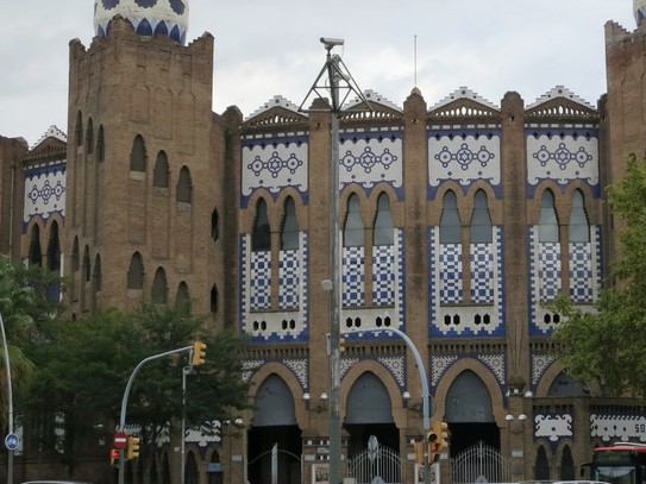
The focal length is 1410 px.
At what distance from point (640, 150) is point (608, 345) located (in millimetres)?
11094

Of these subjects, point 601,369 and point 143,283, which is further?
point 143,283

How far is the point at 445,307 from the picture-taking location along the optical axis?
50989 mm

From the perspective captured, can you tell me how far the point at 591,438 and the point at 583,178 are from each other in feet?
34.9

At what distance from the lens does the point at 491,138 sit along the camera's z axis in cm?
5216

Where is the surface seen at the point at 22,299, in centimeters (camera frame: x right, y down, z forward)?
(-980, 187, 4673)

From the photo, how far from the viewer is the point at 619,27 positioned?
51.5 m

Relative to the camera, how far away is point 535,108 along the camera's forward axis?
5264cm

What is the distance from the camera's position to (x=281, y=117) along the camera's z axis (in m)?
53.7

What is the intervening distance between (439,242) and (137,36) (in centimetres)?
1328

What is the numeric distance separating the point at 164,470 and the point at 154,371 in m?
6.97

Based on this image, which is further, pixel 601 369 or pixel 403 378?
pixel 403 378

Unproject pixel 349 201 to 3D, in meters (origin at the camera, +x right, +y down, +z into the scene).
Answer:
(0.98, -1.50, 52.41)

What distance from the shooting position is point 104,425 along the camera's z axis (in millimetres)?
46745

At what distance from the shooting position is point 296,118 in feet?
175

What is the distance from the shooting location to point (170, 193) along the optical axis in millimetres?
51063

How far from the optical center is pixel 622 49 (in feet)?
167

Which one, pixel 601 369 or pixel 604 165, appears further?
pixel 604 165

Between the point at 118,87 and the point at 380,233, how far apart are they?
35.5ft

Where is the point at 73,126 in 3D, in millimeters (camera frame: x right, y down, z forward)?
(-9331, -4320, 53505)

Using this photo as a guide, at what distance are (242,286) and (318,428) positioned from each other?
20.9 feet
